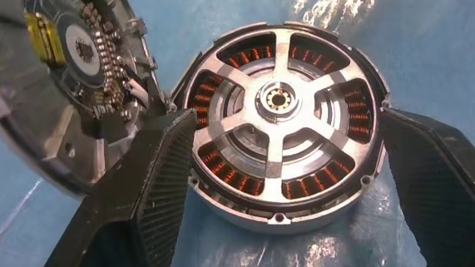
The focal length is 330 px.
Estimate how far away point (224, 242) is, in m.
0.129
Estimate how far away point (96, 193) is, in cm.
6.5
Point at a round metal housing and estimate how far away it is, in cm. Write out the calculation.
Pixel: (286, 100)
Edge pixels: (268, 26), (306, 229)
Span in the image = √((306 − 268)² + (229 − 26)²) = 207 px
Actual span ≈ 8.8 cm
Depth = focal length × actual span ÷ span in the image = 330 × 8.8 ÷ 207 = 14.0 cm
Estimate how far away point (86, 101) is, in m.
0.092
